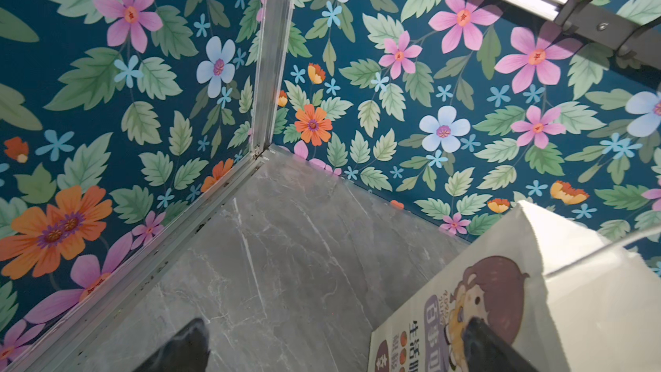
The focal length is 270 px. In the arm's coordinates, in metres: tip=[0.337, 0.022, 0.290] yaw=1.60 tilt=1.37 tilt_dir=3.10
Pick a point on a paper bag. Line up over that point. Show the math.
Paper bag: at (600, 326)
Going straight down, the gripper lands: below the picture
Error right in the picture: about 0.239 m
Error up in the picture: about 0.054 m
Picture right, in the arm's axes = (cos(yaw), sin(yaw)) = (cos(1.60), sin(1.60)) = (-0.029, 1.000)
Picture up, in the arm's axes = (-sin(yaw), cos(yaw)) = (-1.000, -0.029)
Move = error right * picture right + error up * picture up = 0.239 * (-0.029, 1.000) + 0.054 * (-1.000, -0.029) = (-0.061, 0.237) m
Target = tip + move = (0.337, 0.022) + (-0.061, 0.237) = (0.276, 0.259) m
Distance to move = sqrt((-0.061)^2 + 0.237^2) = 0.245 m
Already lined up (within 0.02 m)? 0.245 >= 0.02, so no
